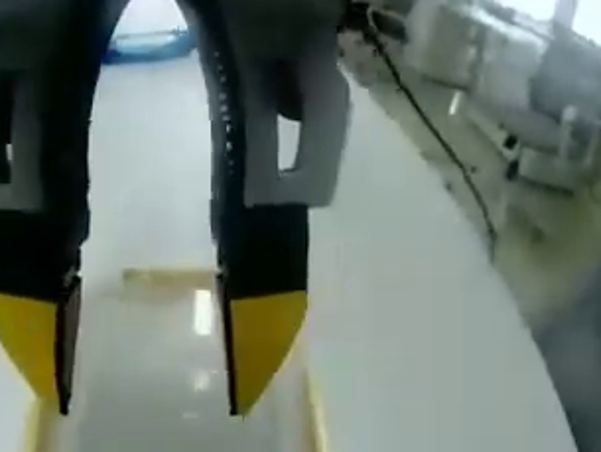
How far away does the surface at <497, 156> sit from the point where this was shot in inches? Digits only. 99.5
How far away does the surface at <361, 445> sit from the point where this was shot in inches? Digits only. 8.4
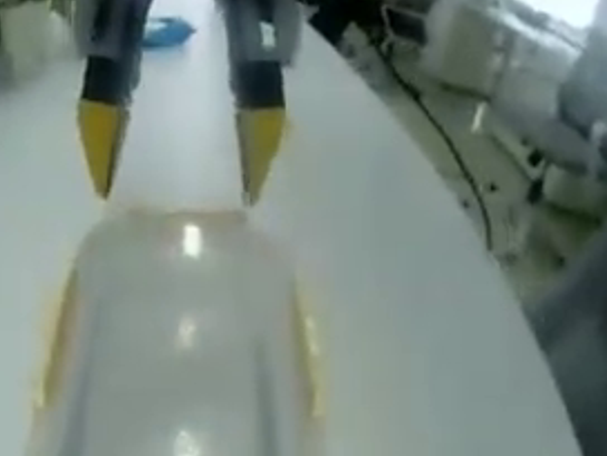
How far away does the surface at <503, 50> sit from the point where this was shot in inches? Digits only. 119.4
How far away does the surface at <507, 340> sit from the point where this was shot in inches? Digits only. 13.3
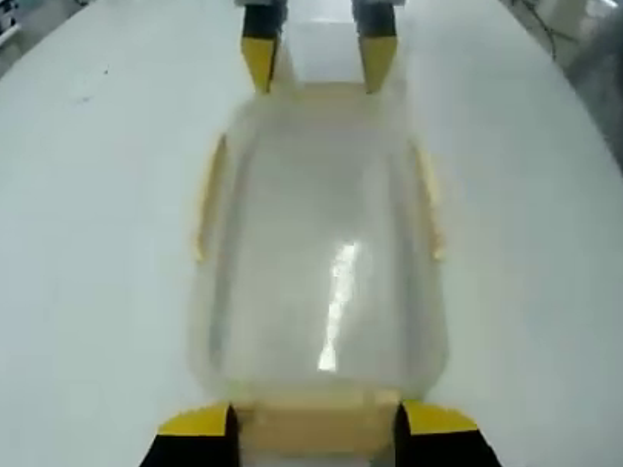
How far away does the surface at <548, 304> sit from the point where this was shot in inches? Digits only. 6.0
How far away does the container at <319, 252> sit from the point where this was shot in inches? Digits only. 6.7
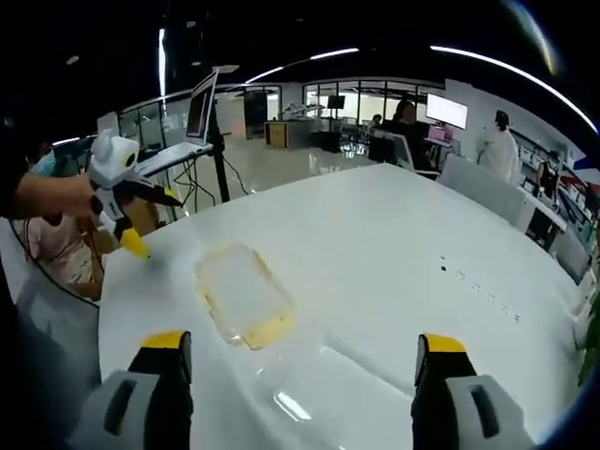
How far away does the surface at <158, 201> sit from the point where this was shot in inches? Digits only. 11.8
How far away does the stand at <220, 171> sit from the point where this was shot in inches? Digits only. 29.2
